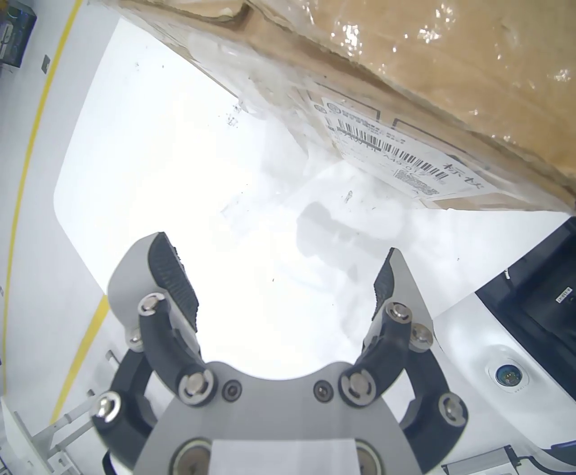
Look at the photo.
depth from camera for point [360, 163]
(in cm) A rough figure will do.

18

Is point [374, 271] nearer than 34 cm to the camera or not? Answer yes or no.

yes

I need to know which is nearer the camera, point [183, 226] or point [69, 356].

point [183, 226]

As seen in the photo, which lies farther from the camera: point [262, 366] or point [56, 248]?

point [56, 248]

